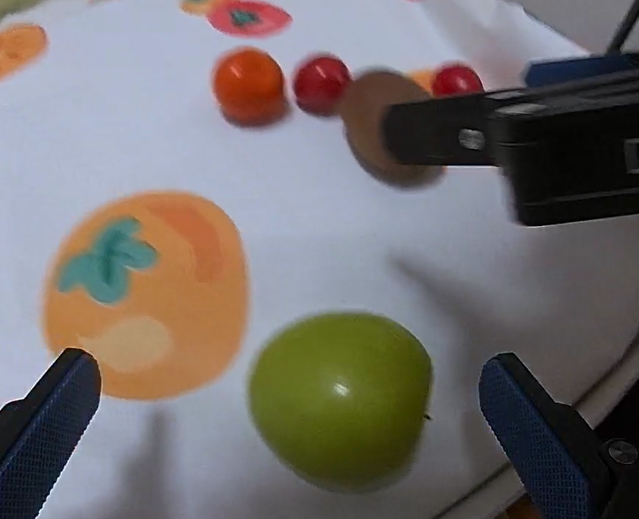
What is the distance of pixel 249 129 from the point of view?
9.09 inches

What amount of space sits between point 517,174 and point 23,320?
7.18 inches

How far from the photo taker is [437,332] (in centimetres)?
17.9

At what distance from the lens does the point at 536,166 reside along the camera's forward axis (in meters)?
0.067

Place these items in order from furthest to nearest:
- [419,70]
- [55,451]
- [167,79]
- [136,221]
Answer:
[419,70] → [167,79] → [136,221] → [55,451]

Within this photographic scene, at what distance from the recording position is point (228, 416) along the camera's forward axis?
0.151m

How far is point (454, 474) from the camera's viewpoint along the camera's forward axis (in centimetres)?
14.6

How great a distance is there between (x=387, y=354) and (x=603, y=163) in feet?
0.257

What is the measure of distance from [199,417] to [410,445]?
7.4 centimetres

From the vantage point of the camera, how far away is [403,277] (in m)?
0.192

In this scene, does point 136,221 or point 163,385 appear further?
point 136,221

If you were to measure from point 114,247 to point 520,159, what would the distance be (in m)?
0.168

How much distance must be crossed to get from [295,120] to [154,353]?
0.145 m

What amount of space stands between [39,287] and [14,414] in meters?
0.112

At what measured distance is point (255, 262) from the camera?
0.187 metres

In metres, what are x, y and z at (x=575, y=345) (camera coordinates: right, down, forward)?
(0.115, 0.040, 0.179)

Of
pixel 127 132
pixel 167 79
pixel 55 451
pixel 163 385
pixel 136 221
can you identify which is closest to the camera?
pixel 55 451

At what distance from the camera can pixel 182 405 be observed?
0.151 metres

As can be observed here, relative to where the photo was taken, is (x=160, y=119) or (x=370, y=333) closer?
(x=370, y=333)

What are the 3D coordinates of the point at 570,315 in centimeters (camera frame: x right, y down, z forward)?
(11.7, 2.8, 18.7)

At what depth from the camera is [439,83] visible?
0.247 meters

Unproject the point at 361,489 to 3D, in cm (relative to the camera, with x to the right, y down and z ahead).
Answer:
(1.5, 7.9, 14.1)

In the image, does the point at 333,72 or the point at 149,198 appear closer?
the point at 149,198
